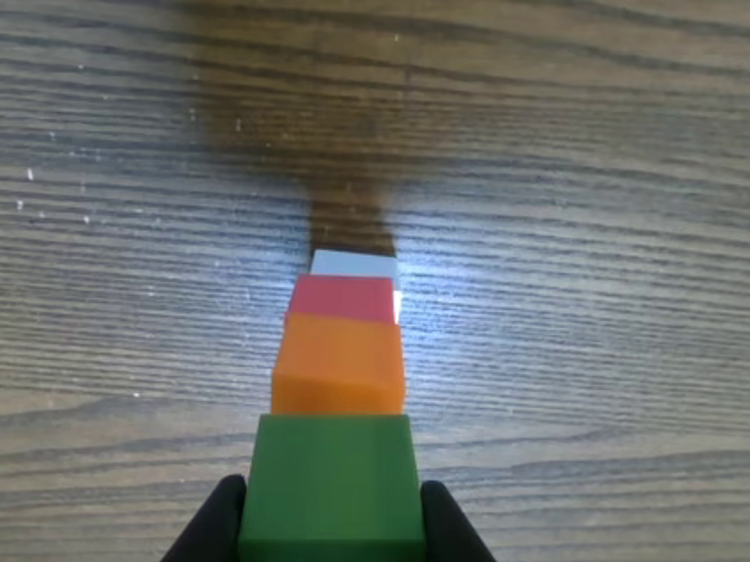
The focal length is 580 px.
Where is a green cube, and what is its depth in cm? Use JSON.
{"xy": [332, 530], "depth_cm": 8.1}
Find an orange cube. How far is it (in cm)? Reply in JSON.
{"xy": [339, 366], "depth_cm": 11.9}
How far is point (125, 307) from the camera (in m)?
0.194
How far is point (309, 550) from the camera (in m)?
0.080
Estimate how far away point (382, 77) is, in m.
0.159
